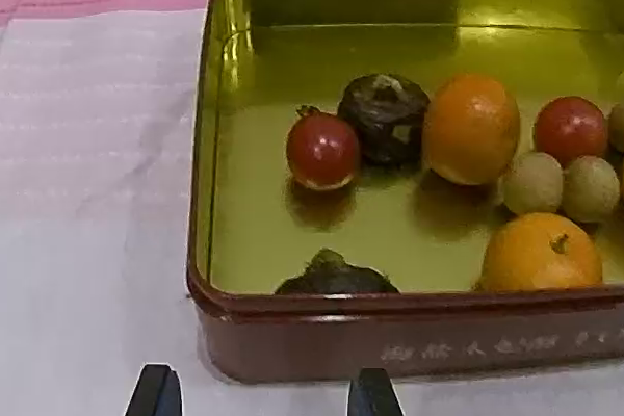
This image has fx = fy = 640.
What's the glossy red tomato located at [322, 149]'s width? (in centimetres) Leave out the unit. -> 2.7
Quick one: the glossy red tomato located at [322, 149] or the gold-lined metal tin located at [300, 18], which is farther out from the camera? -> gold-lined metal tin
Judging from the image, how far is the glossy red tomato located at [322, 149] from the gold-lined metal tin located at [300, 18]? (in centimetres) Leave out the unit. -> 9.7
